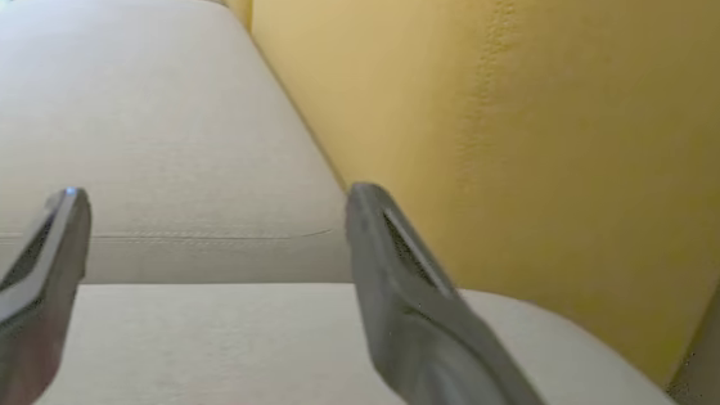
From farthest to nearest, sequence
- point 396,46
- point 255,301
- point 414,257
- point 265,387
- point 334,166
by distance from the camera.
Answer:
point 334,166, point 396,46, point 255,301, point 265,387, point 414,257

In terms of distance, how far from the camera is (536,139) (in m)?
0.542

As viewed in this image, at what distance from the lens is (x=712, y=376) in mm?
702

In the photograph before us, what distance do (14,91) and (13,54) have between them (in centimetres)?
18.1

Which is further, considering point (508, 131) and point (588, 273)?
point (588, 273)

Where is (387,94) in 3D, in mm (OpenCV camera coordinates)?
(26, -106, 636)

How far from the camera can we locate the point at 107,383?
12.36 inches

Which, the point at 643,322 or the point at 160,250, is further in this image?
the point at 643,322

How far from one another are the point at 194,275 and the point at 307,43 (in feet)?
1.627

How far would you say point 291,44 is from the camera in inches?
40.78

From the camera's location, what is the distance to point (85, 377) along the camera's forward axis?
316mm

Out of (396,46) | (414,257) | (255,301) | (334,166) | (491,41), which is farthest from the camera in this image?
(334,166)

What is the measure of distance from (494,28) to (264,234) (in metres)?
0.255

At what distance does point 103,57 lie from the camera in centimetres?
87.8

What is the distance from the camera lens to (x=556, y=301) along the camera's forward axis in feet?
2.055

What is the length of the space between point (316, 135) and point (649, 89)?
41.0cm

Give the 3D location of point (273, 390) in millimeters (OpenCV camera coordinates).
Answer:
(-46, 99, 340)

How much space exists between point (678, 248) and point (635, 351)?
0.369ft

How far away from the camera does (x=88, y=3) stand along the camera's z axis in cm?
121.3

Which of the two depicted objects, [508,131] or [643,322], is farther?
[643,322]

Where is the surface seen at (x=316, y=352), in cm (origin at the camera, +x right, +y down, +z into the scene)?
(-2.6, 8.8, 38.1)

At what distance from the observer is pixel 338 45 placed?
786 millimetres

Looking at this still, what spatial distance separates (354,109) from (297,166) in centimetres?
9.6
